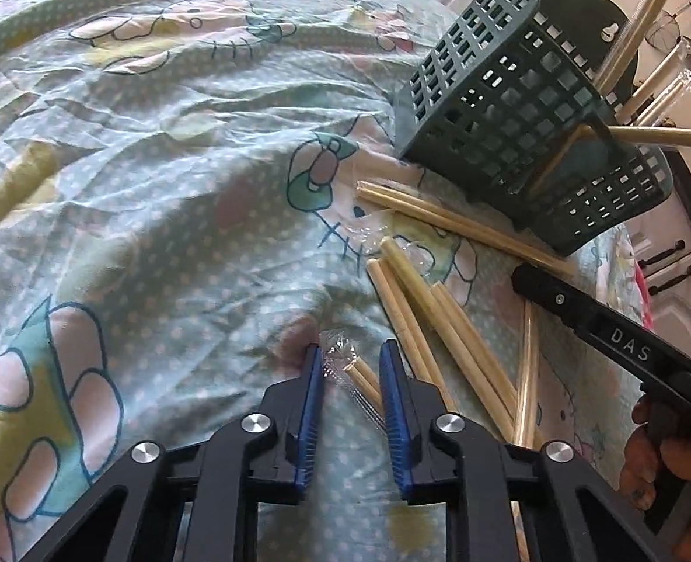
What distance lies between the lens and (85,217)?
0.301 feet

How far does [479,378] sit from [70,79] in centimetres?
22.5

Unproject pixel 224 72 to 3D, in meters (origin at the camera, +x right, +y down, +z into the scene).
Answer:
(-0.060, -0.103, 0.150)

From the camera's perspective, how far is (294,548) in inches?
3.45

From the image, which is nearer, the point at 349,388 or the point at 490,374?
the point at 349,388

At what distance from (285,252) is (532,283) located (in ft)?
0.468

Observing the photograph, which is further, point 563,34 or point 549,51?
point 563,34

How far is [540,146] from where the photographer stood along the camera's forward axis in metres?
0.170

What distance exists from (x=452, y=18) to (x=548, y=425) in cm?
54.1

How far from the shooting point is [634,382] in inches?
10.65

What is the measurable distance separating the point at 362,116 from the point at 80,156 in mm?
142

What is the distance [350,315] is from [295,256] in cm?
2.9

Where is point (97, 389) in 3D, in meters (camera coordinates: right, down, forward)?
(-0.068, 0.030, 0.079)

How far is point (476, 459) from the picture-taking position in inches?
2.59

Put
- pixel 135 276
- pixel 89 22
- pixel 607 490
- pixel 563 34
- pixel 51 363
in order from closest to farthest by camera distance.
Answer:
pixel 607 490, pixel 51 363, pixel 135 276, pixel 89 22, pixel 563 34

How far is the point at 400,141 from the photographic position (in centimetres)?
18.8

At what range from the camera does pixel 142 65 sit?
124 millimetres

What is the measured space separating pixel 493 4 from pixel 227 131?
0.149 m

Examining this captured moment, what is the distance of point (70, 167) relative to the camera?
96 mm

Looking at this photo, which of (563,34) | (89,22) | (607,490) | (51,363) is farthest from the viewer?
(563,34)

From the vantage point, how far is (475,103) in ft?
0.505

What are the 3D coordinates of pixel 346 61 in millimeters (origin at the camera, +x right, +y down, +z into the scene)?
(1, -143, 204)

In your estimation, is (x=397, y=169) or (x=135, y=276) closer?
(x=135, y=276)
